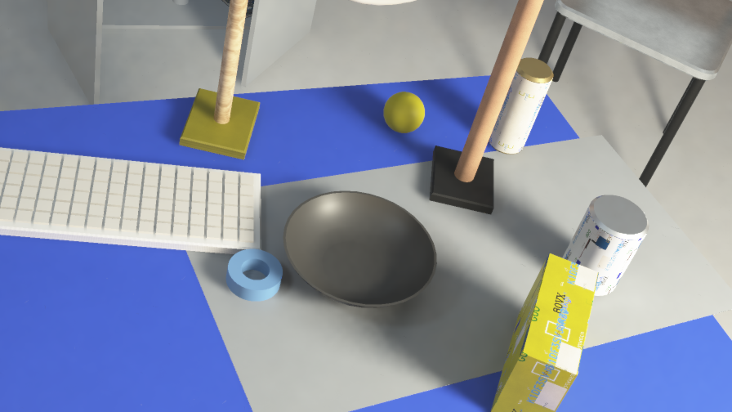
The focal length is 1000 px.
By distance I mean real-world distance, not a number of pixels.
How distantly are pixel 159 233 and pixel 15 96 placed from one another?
1573 mm

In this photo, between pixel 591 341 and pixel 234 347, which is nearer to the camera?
pixel 234 347

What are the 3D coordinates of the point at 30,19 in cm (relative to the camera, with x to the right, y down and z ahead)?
(-92.9, -51.7, 276.5)

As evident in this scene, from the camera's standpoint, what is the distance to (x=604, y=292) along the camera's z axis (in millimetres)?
1225

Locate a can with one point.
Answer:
[608,239]

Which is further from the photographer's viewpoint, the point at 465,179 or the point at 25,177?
the point at 465,179

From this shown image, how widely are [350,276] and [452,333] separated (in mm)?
135

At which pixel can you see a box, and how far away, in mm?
(547, 338), 1016 mm

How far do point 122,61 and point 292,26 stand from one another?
1.605 ft

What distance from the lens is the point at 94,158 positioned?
1.196m

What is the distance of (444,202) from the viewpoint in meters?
1.289

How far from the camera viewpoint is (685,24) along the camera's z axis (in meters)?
2.584

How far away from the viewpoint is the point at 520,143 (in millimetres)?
1383

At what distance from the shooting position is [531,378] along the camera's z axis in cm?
101.4

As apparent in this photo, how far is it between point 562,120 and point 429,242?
40.8cm

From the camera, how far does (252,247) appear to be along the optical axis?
114.9 cm

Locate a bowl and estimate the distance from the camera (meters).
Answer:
(359,249), 1.197 meters

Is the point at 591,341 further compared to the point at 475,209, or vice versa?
the point at 475,209

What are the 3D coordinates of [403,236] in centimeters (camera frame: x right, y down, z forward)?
(4.6, 3.7, 120.6)

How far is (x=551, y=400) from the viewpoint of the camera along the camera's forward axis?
1.026m
